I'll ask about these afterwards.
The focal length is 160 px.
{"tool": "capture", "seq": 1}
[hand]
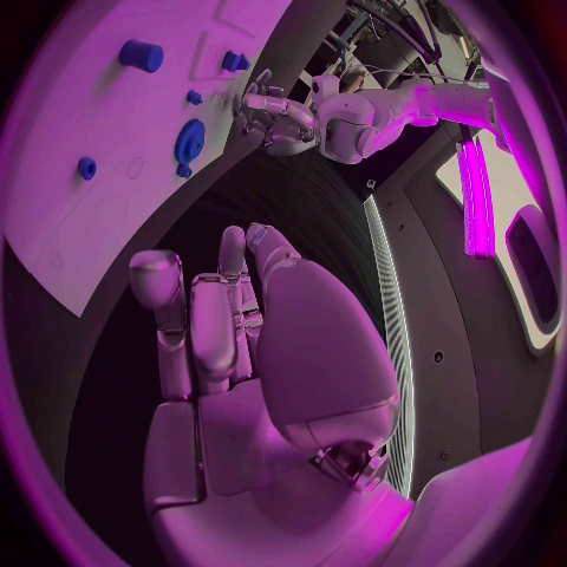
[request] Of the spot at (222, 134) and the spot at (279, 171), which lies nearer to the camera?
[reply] The spot at (222, 134).
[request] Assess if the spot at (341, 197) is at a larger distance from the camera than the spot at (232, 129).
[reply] Yes.
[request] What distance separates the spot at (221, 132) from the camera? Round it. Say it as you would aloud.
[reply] Twenty-seven centimetres.
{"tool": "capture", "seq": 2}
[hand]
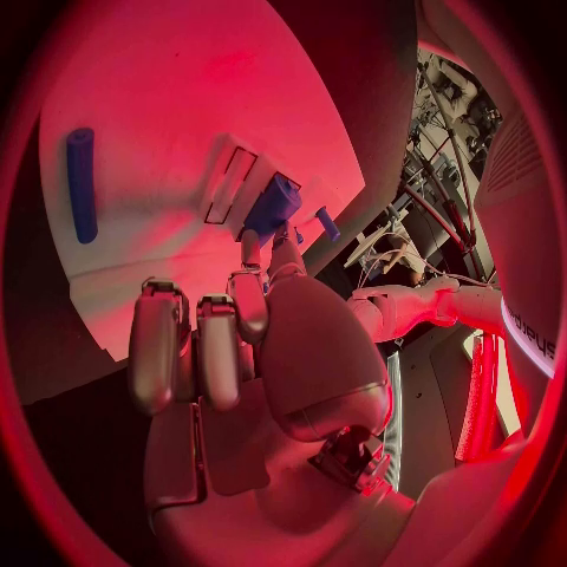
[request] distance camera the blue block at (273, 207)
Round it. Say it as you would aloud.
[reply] Twelve centimetres.
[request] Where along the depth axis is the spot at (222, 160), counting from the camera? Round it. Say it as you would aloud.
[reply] Nine centimetres.
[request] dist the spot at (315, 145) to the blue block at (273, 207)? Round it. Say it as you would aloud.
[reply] Seven centimetres.
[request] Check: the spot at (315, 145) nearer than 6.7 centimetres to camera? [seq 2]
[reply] No.
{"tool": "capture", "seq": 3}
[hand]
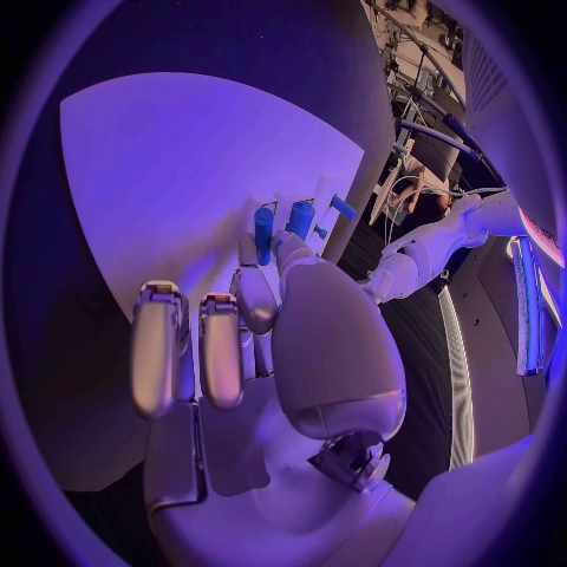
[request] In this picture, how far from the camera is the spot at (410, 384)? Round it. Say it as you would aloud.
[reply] Ninety-four centimetres.
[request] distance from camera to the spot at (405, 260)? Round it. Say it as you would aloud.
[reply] Twenty-nine centimetres.
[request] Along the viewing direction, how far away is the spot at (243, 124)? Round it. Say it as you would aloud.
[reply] Eight centimetres.
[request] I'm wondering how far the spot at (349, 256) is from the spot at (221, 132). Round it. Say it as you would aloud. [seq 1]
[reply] One hundred forty-nine centimetres.
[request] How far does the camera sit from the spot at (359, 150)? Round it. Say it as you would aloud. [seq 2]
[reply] Seventeen centimetres.
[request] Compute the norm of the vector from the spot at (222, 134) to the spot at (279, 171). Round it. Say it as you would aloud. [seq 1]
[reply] One hundred five centimetres.
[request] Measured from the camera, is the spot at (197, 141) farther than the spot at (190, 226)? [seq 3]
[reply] No.
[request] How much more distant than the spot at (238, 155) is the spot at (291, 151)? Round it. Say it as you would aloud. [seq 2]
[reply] Three centimetres.
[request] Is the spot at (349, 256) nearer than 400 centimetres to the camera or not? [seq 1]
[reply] Yes.
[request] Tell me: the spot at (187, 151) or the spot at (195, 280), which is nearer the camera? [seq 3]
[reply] The spot at (187, 151).
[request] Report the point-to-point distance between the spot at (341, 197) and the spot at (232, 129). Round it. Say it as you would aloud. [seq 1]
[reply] Two hundred four centimetres.
